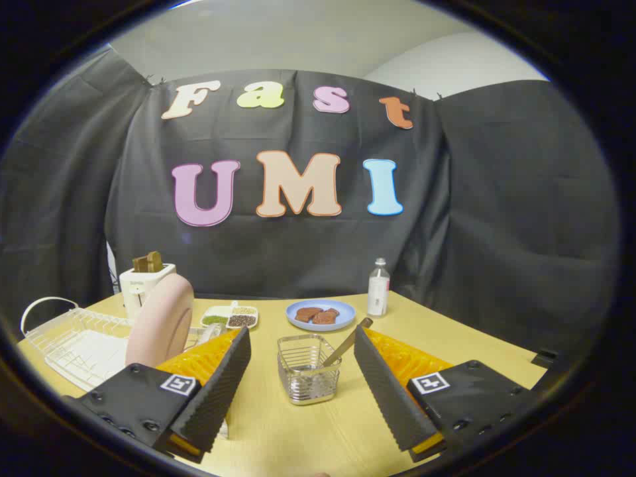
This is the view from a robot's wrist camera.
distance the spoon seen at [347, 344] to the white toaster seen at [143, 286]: 448 millimeters
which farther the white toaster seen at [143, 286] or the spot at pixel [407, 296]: the spot at pixel [407, 296]
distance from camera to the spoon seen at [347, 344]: 250 millimeters
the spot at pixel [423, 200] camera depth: 1054 millimeters
